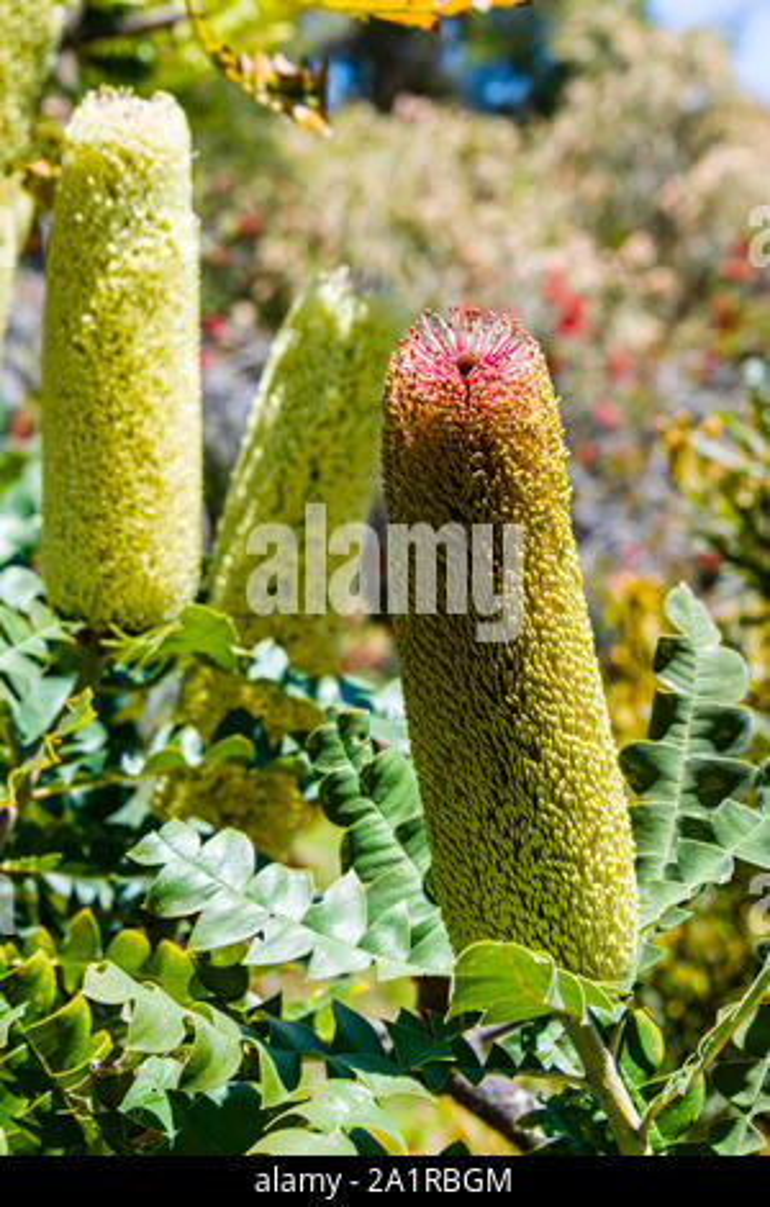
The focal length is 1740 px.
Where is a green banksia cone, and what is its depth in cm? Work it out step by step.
Location: (522, 684)
Opposite edges: (455, 314), (563, 966)
Size in the image = sqrt((563 - 455)^2 + (966 - 314)^2) = 661 px
Actual size: about 23.5 cm
Distance from the camera = focal length * actual size / size in the image = 1740 * 23.5 / 661 = 61.9 cm
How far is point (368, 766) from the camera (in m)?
0.73
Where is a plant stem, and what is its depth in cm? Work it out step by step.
Location: (609, 1087)
Opposite edges: (576, 1020), (640, 1154)
Size in the image = sqrt((640 - 576)^2 + (1154 - 1020)^2) = 148 px
Actual size: about 5.6 cm
Distance from the camera = focal length * actual size / size in the image = 1740 * 5.6 / 148 = 65.8 cm
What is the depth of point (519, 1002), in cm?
59.4
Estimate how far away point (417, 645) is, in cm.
61.2
